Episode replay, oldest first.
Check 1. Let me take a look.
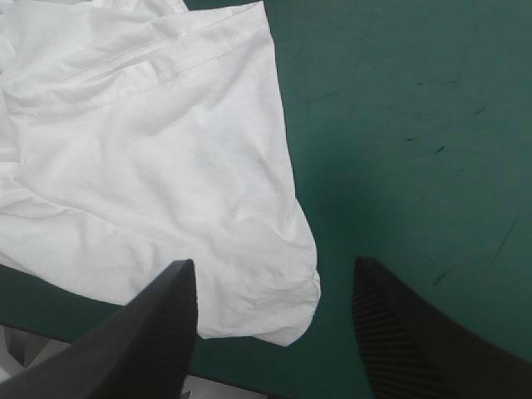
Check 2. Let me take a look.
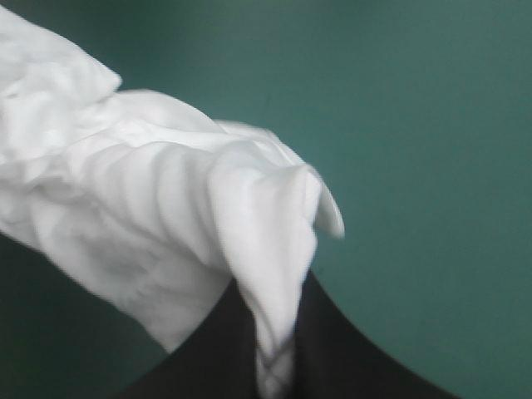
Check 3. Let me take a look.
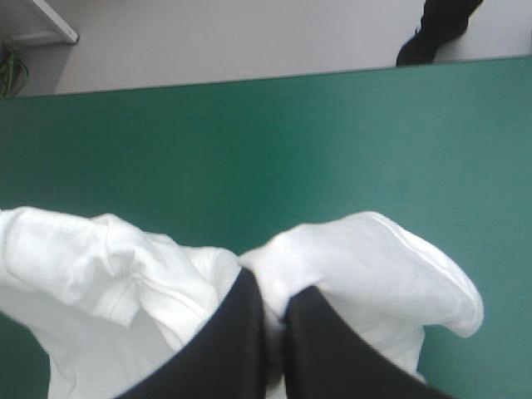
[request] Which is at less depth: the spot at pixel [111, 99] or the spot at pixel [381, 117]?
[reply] The spot at pixel [381, 117] is the nearer one.
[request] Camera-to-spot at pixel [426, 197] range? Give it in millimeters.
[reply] The spot at pixel [426, 197] sits about 448 millimeters away.
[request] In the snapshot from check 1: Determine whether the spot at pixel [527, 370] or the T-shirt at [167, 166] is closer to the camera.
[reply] That would be the spot at pixel [527, 370].
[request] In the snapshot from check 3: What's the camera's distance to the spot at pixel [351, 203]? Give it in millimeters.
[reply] The depth is 472 millimeters.
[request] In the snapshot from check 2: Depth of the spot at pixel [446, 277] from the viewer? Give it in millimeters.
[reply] Its depth is about 342 millimeters.
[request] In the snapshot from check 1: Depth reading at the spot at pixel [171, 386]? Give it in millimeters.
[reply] 98 millimeters.
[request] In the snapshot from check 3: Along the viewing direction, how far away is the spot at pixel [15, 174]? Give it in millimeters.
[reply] It's roughly 672 millimeters from the lens.
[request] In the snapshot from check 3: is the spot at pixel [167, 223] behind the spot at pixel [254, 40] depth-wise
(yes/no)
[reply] no
